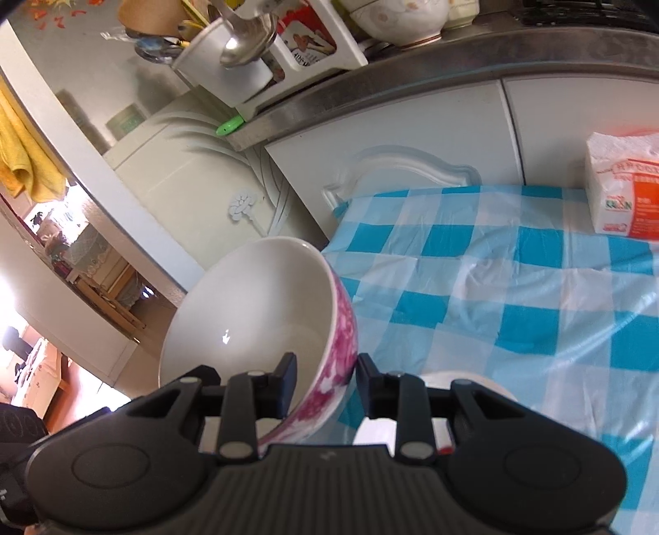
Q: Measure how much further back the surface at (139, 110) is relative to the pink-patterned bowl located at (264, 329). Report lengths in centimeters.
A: Close to 20.1 cm.
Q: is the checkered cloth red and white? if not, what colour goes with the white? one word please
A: blue
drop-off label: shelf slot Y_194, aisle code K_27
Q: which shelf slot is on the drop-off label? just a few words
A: shelf slot Y_194
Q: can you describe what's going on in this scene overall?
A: a black gripper is holding a bowl in what looks like a kitchen, next to a surface covered with a checkered plastic cloth. there are pale cabinets and a counter with utensils and more bowls on it. a doorway on the left opens onto another room with wooden furniture.
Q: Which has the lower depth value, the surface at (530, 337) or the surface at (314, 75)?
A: Pretty sure it's the surface at (530, 337).
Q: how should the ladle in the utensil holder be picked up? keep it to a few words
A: grip the handle, lift straight up
